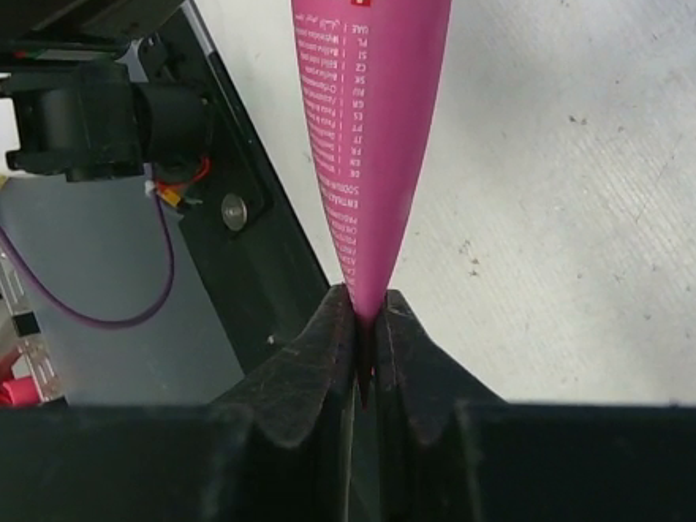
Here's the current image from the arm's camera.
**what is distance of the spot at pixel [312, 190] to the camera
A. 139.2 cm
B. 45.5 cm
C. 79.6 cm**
B

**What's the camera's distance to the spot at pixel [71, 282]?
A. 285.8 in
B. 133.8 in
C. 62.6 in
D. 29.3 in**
D

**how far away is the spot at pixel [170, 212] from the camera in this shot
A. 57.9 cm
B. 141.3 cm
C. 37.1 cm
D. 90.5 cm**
A

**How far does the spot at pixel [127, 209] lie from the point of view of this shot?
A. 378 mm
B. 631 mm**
B

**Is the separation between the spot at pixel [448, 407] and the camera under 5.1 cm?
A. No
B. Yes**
A

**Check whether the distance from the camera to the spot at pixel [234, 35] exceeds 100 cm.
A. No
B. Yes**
A

